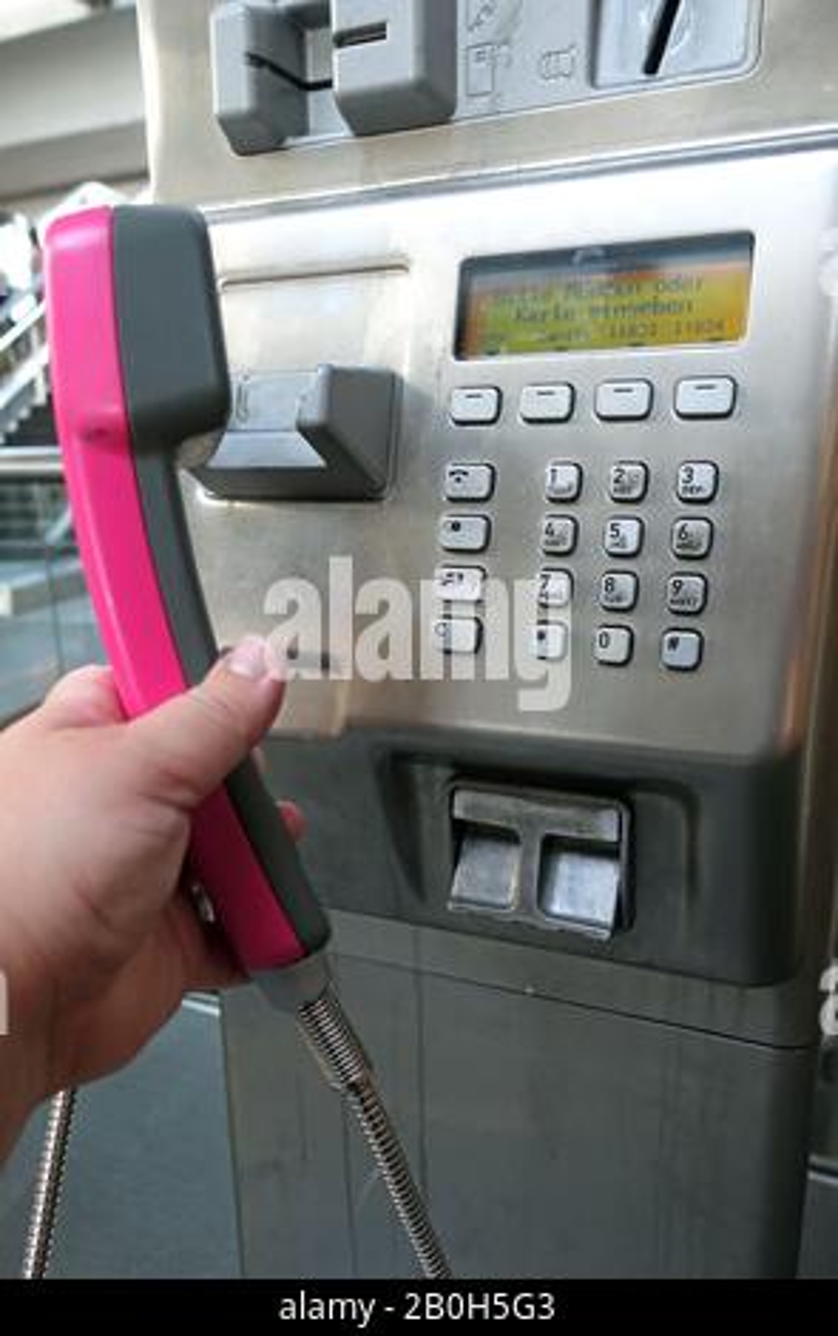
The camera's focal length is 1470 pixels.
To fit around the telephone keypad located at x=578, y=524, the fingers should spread 10 cm.
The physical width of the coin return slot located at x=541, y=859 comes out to 6 cm.
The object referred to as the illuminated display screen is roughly 10 cm long.
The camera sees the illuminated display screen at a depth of 49 cm.
